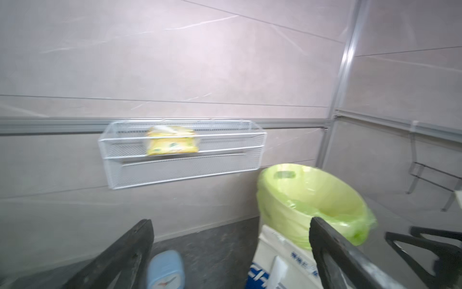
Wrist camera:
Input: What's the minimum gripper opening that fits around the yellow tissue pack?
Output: 7 centimetres
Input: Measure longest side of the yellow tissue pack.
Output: 12 centimetres
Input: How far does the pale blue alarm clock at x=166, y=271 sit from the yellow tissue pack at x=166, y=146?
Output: 31 centimetres
